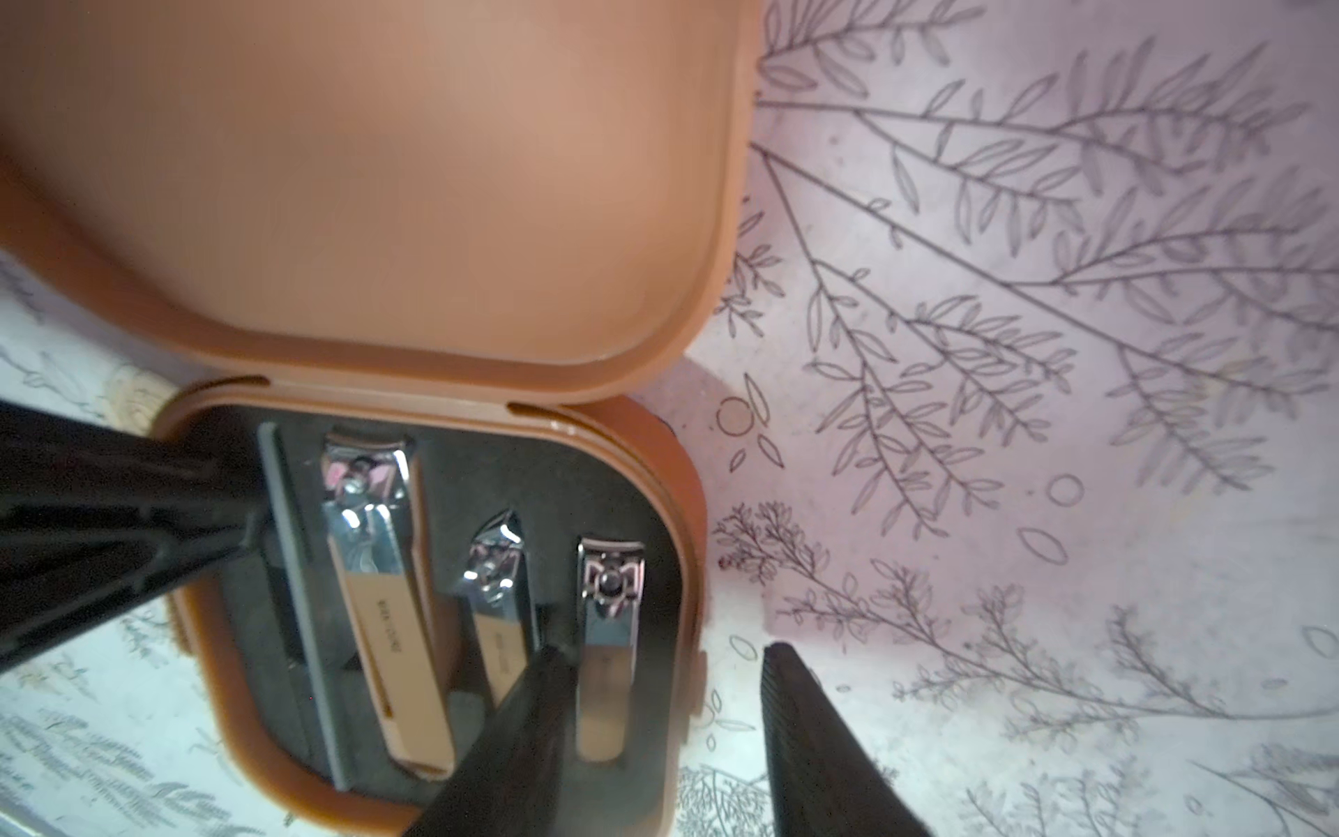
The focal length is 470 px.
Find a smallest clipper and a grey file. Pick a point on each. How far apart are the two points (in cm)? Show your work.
Smallest clipper: pixel (608, 631), depth ≈ 9.4 cm
Grey file: pixel (303, 615), depth ≈ 10.1 cm
Gap across the image ≈ 6.7 cm
Depth gap = 10.1 - 9.4 = 0.7 cm
Straight-line distance = √(gap across the image² + depth gap²) = √(6.7² + 0.7²) = 6.7 cm
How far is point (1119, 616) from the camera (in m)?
0.095
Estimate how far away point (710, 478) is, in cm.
9.6
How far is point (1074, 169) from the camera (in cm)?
7.2
